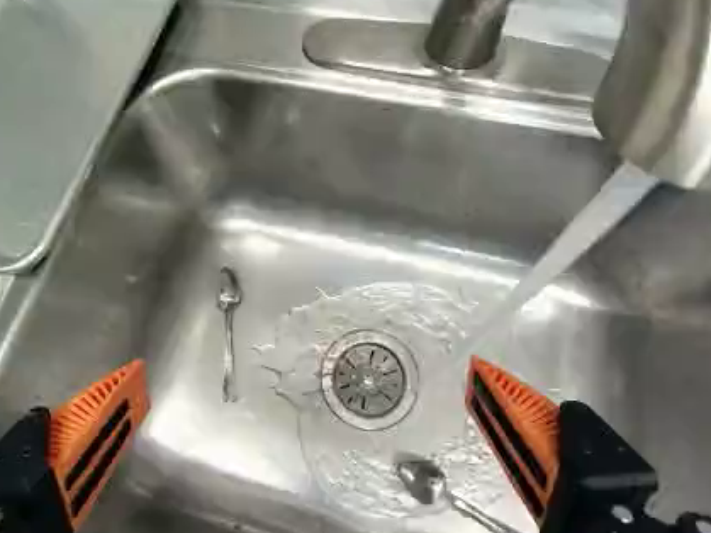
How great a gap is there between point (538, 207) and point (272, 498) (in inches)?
15.85

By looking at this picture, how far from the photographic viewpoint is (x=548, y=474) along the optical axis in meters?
0.126

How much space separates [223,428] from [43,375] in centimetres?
20.7

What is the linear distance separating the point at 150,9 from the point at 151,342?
335mm

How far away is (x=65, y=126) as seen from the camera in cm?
31.6

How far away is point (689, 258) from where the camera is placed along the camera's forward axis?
1.253 feet

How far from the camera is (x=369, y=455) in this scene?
1.464 feet

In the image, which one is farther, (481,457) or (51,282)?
(481,457)

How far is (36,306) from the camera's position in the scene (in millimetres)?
272

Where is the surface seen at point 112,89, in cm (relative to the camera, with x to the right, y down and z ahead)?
(-21.0, -15.4, 33.1)

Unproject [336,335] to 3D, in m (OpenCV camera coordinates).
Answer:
(-0.023, 0.083, 0.483)

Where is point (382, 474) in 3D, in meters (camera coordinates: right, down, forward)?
(0.029, 0.227, 0.440)

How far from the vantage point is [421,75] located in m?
0.343

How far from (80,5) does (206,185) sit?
0.204m

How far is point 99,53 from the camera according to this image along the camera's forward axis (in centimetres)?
34.4

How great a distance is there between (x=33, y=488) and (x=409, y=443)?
1.340ft

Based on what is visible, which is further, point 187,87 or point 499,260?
point 499,260

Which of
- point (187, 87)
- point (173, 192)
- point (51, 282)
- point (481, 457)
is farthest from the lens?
point (481, 457)

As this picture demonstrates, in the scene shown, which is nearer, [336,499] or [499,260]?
[336,499]

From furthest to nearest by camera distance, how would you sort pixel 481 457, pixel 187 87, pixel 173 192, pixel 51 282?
1. pixel 481 457
2. pixel 173 192
3. pixel 187 87
4. pixel 51 282

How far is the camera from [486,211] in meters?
0.436

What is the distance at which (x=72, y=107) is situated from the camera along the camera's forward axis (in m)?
0.323

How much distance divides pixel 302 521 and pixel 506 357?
283 millimetres
